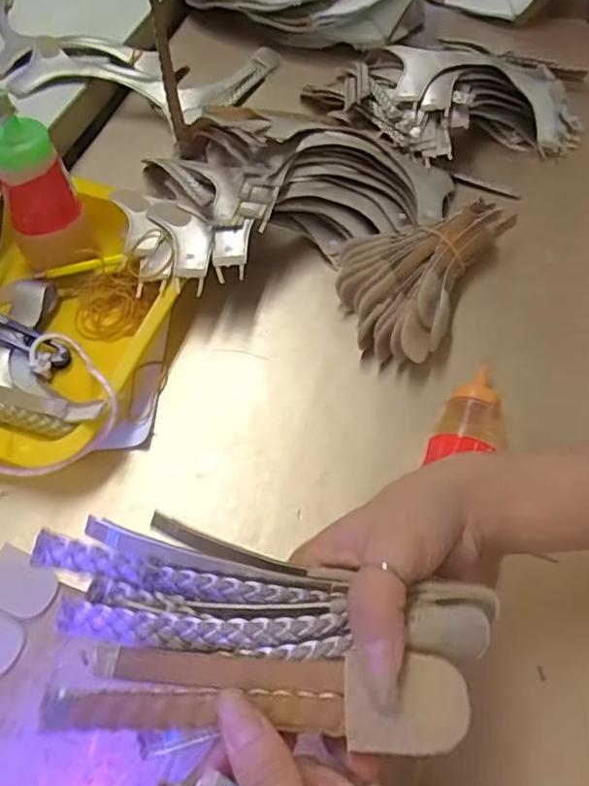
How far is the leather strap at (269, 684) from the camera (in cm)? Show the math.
Edges: (46, 689), (471, 708)
True size ≈ 15.9 cm
Size in the image = √((471 - 46)² + (708 - 689)²) = 425 px
Focal length ≈ 620 px
Depth = focal length × true size / size in the image = 620 × 15.9 / 425 = 23.2 cm
